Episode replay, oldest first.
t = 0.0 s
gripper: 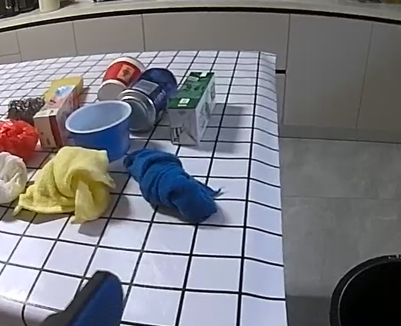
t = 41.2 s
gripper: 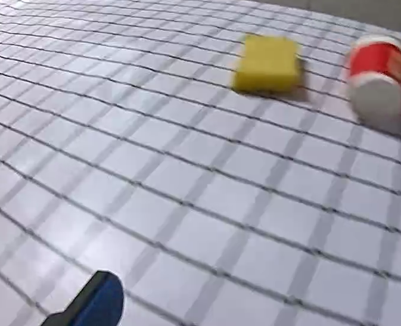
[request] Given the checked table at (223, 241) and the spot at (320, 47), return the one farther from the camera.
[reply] spot at (320, 47)
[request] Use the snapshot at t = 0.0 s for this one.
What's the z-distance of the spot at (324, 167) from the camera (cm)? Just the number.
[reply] 184.3
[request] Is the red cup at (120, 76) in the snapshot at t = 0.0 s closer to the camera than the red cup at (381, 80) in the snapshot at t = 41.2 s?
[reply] No.
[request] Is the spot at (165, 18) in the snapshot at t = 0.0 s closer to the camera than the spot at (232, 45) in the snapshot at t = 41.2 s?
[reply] No.
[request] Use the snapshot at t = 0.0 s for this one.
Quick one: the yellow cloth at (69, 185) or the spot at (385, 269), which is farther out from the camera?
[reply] spot at (385, 269)
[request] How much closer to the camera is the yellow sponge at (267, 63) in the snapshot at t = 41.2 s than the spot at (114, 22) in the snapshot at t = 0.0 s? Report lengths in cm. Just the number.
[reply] 149.8
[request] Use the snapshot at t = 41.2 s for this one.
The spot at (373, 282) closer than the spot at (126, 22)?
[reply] Yes.
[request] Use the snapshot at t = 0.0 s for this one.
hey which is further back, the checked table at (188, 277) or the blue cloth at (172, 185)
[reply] blue cloth
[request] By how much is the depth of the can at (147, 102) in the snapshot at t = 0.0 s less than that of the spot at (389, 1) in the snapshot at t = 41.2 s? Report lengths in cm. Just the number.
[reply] 84.9
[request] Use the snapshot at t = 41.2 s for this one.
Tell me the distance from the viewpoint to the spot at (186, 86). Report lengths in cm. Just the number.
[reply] 37.8
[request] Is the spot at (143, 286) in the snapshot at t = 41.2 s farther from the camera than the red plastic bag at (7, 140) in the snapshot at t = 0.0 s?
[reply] No.
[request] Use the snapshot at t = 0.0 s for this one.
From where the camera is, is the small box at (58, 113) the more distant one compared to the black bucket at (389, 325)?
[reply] No.
